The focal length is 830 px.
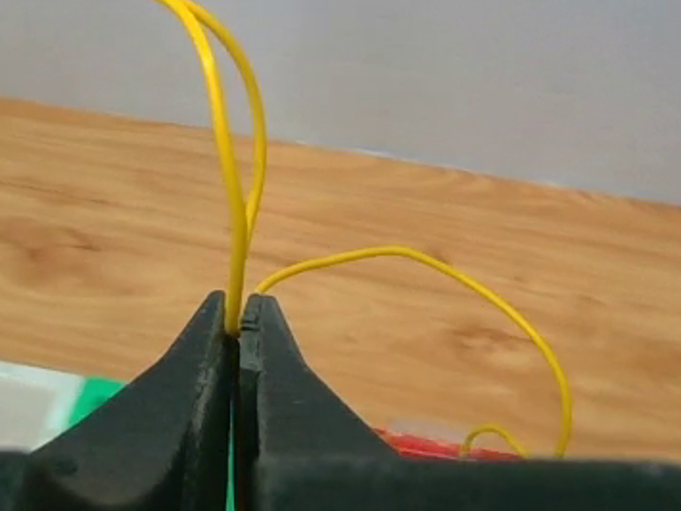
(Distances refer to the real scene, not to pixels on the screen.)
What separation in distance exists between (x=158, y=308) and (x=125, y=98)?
19.9 cm

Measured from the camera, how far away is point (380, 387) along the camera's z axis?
1.722ft

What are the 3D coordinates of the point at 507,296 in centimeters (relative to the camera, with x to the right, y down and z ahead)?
(11.1, 2.7, 57.2)

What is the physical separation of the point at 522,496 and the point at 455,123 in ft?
1.938

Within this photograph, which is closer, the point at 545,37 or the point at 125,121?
the point at 545,37

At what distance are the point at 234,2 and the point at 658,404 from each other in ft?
1.246

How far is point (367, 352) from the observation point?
1.774ft

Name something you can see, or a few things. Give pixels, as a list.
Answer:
- red bin (428, 446)

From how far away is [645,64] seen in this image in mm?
541

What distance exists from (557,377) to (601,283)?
3.39 inches

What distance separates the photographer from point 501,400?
0.523 m

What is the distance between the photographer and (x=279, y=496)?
0.034 metres

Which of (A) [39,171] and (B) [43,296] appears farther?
(A) [39,171]

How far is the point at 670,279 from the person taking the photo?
0.584 metres

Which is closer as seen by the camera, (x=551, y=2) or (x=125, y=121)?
(x=551, y=2)

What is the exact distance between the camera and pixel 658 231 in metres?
0.612

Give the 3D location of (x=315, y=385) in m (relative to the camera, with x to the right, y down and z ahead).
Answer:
(-0.003, 0.016, 0.102)

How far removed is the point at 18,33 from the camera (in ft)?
2.052
